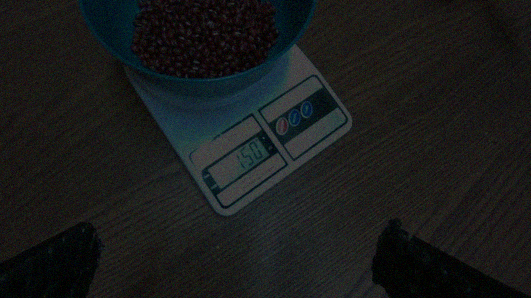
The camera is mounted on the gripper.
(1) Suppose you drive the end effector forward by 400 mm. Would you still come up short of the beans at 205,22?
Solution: no
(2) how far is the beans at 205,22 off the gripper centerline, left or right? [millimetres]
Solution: 30 mm to the left
